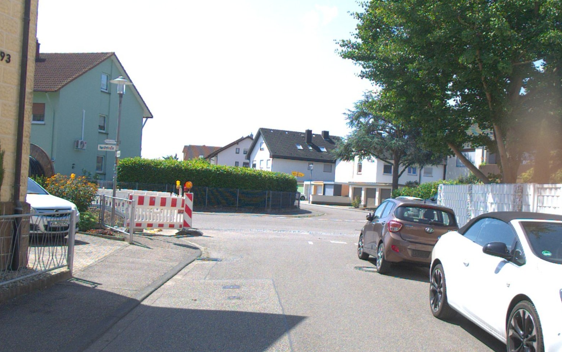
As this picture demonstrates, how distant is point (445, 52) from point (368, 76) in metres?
3.64

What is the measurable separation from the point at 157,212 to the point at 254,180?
50.0 ft

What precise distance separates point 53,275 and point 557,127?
1140 cm

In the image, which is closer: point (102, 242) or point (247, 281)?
point (247, 281)

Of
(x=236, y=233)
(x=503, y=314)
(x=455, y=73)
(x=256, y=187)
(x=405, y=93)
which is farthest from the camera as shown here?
(x=256, y=187)

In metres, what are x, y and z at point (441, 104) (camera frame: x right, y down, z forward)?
(4.63, -1.96, 16.87)

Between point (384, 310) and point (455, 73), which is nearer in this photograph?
point (384, 310)

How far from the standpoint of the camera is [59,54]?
42.8 metres

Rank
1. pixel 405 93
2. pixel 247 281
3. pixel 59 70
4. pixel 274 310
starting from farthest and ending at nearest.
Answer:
pixel 59 70 → pixel 405 93 → pixel 247 281 → pixel 274 310

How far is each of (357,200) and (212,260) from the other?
46673 mm

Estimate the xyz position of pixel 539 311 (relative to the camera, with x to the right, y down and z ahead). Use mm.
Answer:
(2246, 1117, 5009)

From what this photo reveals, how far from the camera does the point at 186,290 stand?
8.78 m

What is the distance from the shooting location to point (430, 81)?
1576 centimetres

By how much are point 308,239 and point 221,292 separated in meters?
9.72

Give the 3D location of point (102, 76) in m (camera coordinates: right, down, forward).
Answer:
(-12.36, -6.57, 40.81)

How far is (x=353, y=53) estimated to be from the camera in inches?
684

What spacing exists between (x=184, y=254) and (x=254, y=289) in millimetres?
4589

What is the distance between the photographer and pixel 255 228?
70.9ft

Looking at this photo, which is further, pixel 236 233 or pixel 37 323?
pixel 236 233

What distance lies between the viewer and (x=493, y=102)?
49.3 feet

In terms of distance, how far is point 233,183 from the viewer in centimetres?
3466

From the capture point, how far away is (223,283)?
949 cm

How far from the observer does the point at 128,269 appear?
10.2 m
